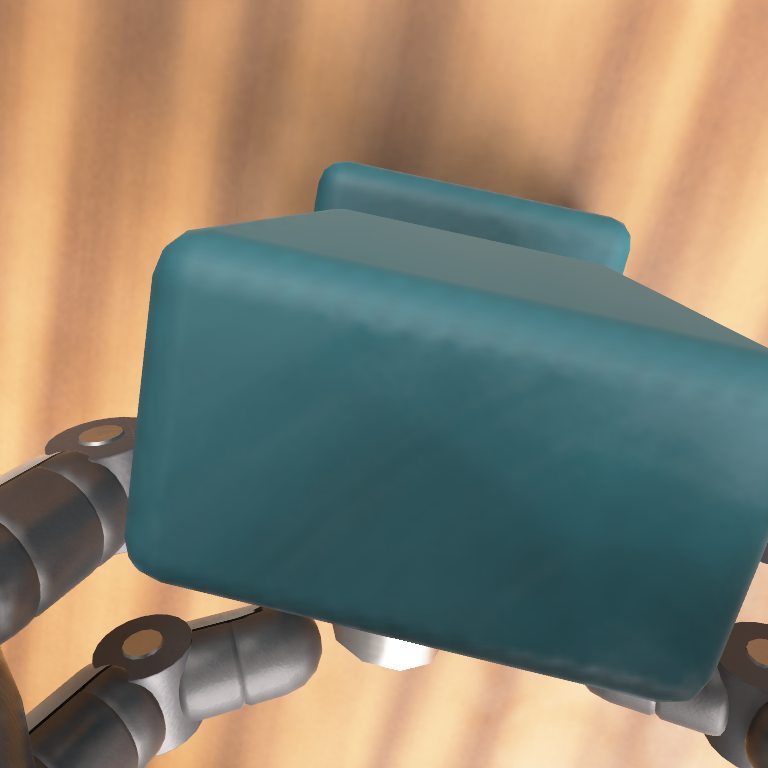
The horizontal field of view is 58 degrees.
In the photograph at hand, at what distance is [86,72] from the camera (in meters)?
0.160

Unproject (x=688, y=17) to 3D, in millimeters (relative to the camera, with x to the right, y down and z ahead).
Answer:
(64, -77, 145)

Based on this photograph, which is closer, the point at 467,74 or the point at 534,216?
the point at 534,216

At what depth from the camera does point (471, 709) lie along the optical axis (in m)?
0.196

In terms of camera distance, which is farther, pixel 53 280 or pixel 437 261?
pixel 53 280

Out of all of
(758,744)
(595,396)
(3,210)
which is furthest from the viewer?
(3,210)

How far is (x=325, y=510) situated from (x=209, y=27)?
14.0 cm

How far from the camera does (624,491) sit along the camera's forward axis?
50 mm

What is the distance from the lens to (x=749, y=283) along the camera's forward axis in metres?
0.157

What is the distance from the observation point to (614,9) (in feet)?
0.477

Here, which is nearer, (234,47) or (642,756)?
(234,47)

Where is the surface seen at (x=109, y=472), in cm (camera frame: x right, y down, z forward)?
(-3.9, 1.3, 9.9)

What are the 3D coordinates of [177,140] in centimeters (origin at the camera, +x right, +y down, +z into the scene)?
(-4.8, -5.7, 16.2)

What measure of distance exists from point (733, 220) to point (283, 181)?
102mm

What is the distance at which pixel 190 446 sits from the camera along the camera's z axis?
0.052 meters

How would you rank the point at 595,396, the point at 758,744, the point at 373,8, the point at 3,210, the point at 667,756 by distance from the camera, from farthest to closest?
the point at 667,756 → the point at 3,210 → the point at 373,8 → the point at 758,744 → the point at 595,396

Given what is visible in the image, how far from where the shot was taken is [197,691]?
4.45 inches

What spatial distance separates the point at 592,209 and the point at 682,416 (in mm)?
119

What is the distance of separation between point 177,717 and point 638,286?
9.8cm

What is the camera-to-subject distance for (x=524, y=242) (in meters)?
0.126

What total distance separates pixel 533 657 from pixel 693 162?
5.22 inches

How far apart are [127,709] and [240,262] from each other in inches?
3.37

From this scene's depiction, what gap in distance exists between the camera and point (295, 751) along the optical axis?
206 millimetres
